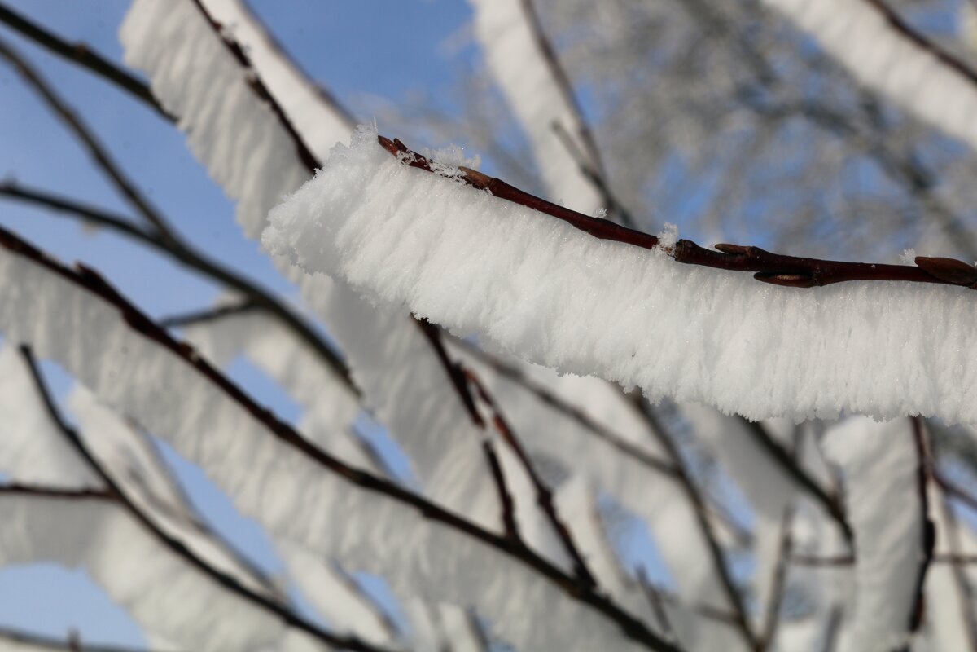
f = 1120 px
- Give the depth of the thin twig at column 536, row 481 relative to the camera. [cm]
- approximately 26.7cm
